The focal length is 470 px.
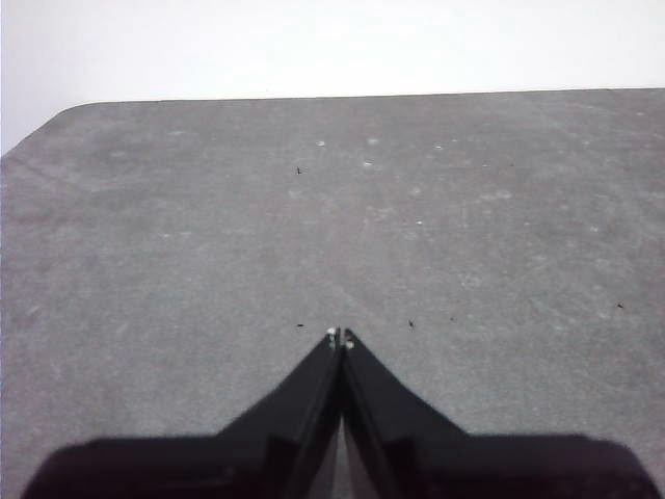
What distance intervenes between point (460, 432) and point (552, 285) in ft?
0.99

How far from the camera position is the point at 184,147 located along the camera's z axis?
58.0cm

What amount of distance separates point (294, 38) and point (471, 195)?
0.39 metres

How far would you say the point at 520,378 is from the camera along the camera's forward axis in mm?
274

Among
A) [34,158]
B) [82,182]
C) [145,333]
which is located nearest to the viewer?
[145,333]

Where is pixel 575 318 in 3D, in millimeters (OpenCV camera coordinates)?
(157, 46, 316)

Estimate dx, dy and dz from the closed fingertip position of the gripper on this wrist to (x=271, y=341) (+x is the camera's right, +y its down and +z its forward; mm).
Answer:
(-44, 32, 169)

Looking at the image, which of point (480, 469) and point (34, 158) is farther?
point (34, 158)

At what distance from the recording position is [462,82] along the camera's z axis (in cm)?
74.4

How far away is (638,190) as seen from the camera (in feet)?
1.56

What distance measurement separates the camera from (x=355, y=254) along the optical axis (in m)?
0.38

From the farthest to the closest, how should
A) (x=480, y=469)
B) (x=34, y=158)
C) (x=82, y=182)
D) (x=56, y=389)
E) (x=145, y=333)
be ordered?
(x=34, y=158)
(x=82, y=182)
(x=145, y=333)
(x=56, y=389)
(x=480, y=469)

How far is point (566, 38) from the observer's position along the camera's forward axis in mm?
719

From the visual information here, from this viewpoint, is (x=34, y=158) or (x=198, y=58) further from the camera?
(x=198, y=58)

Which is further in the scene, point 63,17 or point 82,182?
point 63,17

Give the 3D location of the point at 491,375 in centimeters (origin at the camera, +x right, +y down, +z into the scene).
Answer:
(8.9, 7.4, 27.7)

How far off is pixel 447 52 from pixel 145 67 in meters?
0.45

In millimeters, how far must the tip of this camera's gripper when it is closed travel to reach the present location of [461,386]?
162

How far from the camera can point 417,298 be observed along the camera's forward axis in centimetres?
33.5

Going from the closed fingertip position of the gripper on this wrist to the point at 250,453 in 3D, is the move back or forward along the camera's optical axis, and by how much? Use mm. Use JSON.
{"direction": "back", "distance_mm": 78}

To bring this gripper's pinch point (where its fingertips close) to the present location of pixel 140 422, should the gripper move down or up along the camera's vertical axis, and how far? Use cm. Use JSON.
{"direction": "down", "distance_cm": 6.5}

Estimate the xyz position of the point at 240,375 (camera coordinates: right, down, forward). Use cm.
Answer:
(-5.9, 7.4, 27.9)

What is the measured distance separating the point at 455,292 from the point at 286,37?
1.694ft

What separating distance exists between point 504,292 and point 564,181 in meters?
0.22

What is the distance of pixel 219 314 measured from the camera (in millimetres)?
323

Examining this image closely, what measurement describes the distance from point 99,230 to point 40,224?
0.196 ft

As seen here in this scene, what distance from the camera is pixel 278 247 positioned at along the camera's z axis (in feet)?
1.28
